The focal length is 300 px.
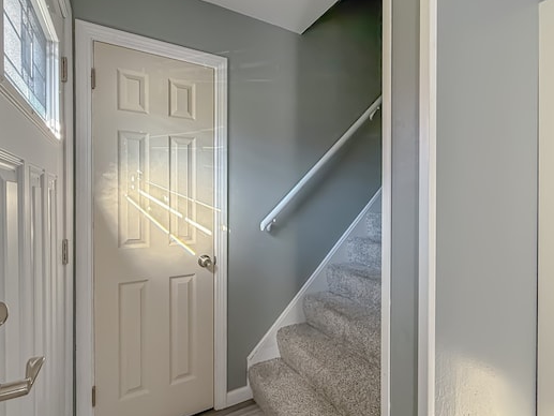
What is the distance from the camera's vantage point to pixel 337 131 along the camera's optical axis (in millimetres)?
2245

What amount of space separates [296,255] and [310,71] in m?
1.27

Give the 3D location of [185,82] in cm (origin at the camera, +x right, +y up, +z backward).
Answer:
(-51, 70, -167)

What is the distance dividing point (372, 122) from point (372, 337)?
1726 millimetres

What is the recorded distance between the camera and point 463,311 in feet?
2.98

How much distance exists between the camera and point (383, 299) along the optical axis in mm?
918

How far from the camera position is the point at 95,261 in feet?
4.80

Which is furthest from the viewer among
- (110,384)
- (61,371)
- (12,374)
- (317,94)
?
(317,94)

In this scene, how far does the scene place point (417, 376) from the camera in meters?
0.87

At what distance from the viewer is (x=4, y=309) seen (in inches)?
21.1

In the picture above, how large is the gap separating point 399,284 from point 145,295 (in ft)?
4.24

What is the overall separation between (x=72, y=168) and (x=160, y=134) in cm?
45

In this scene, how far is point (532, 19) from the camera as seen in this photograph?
1104 millimetres

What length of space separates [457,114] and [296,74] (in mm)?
1358

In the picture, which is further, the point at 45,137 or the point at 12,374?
the point at 45,137

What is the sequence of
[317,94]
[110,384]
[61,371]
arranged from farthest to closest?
1. [317,94]
2. [110,384]
3. [61,371]

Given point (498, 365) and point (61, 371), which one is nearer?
point (498, 365)

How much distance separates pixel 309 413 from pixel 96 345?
1.09 metres

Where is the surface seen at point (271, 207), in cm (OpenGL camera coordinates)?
(-4, 0, -194)

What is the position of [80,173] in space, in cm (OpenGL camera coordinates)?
(-93, 16, -141)

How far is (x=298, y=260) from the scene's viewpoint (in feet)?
6.74

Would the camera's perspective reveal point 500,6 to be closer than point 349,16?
Yes

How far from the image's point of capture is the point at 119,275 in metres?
1.52
